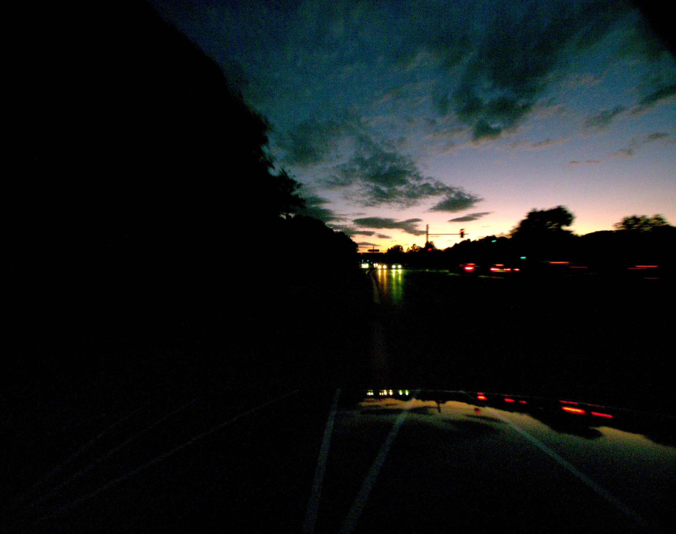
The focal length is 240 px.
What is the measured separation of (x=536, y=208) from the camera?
4206cm

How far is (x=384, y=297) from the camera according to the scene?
36.9 feet

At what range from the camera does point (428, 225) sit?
117ft

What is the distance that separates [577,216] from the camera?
40.4 m

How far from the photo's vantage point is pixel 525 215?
5139cm

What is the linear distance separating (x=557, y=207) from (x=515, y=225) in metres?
14.4

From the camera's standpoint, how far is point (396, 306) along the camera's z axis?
29.6 feet

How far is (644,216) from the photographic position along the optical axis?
165 feet

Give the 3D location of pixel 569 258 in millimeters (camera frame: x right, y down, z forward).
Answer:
(41103, -1920, 42464)

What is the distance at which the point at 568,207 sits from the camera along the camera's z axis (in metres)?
40.2

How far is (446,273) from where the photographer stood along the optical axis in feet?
89.2

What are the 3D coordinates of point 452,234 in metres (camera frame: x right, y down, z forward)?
(16.86, -5.27, 35.43)

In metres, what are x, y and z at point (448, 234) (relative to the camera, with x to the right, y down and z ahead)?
(16.39, -5.25, 35.54)

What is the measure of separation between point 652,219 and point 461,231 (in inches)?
1922
